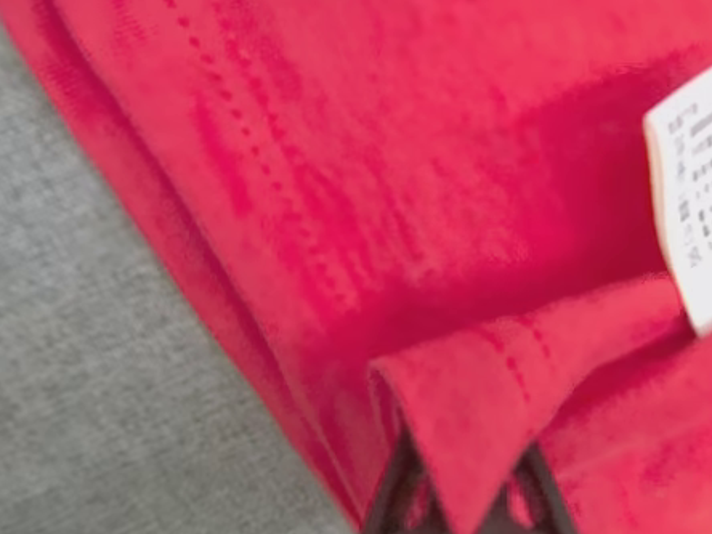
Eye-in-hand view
[request] What's the 3D distance pixel column 637, row 148 to pixel column 34, row 461? Round it. Reply in plain English.
[reply] The straight-line distance between pixel column 637, row 148 and pixel column 34, row 461 is 9 cm.
[request] How far away from the viewer does pixel column 645, row 239 sit? Round it. Reply in plain English.
[reply] From where the picture was taken, pixel column 645, row 239 is about 12 cm away.
[request] how far is pixel column 645, row 239 from pixel column 667, row 465 in real life
Round it. Reply in plain English.
[reply] Measured point to point, pixel column 667, row 465 and pixel column 645, row 239 are 4 cm apart.
